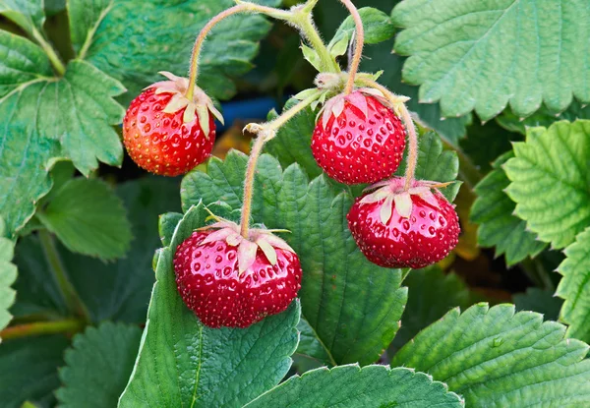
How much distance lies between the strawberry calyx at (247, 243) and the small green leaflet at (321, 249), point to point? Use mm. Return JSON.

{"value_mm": 23}

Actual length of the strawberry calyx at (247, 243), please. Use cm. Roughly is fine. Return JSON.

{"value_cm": 2}

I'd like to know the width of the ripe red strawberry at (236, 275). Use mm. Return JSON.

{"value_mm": 24}

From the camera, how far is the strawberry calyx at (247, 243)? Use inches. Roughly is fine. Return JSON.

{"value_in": 8}

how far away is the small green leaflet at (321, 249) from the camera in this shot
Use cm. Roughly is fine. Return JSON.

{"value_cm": 23}

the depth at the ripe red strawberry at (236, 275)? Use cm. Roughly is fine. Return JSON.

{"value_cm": 21}

